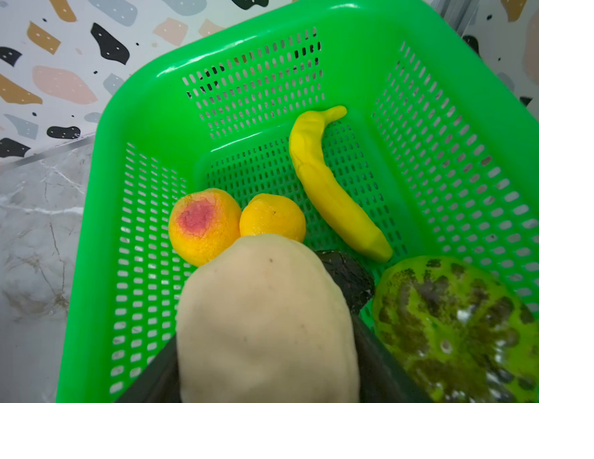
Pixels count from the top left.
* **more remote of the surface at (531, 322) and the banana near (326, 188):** the banana near (326, 188)
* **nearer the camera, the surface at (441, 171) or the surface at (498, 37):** the surface at (441, 171)
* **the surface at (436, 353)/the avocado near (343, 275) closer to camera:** the surface at (436, 353)
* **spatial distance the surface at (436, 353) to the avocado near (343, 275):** 5.5cm
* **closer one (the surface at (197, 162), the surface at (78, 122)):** the surface at (197, 162)
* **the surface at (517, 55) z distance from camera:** 23.3cm
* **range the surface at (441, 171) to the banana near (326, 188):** 8.1cm
